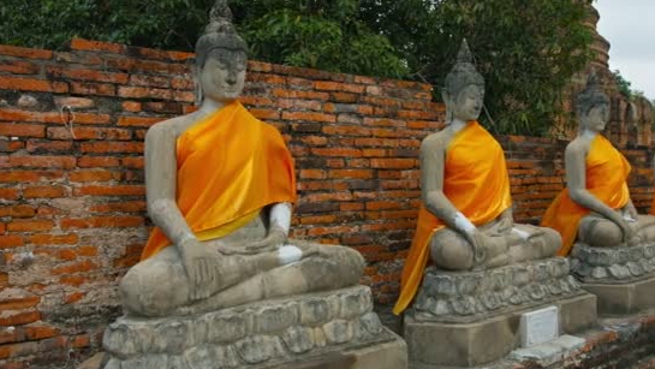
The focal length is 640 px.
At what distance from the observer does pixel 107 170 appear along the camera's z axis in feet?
12.7

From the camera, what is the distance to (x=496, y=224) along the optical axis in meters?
4.38

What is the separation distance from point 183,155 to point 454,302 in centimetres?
187

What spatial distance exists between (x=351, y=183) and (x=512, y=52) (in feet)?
10.8

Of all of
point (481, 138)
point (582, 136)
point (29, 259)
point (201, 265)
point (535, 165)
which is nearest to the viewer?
point (201, 265)

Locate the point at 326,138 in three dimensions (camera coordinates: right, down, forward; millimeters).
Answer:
(-9, -352, 4973)

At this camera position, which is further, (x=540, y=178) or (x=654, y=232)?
(x=540, y=178)

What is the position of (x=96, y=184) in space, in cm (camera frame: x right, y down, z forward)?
(-136, 0, 384)

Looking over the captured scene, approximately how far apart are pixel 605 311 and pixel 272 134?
10.5 ft

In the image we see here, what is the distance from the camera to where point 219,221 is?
3230 millimetres

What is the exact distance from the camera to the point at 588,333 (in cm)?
452

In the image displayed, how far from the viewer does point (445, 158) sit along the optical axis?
4.34 meters

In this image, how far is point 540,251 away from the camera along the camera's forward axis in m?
4.50

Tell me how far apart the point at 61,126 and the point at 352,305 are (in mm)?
1940

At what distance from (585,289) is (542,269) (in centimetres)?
99

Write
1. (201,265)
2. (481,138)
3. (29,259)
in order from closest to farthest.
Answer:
(201,265) → (29,259) → (481,138)

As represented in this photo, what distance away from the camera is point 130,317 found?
2.89 meters

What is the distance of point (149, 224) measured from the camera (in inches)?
159

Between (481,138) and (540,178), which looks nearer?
(481,138)

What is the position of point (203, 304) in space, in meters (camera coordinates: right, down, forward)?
(-0.57, 0.55, 2.97)

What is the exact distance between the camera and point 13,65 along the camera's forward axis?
3597mm

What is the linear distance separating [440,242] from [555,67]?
16.5ft

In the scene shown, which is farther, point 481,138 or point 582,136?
point 582,136
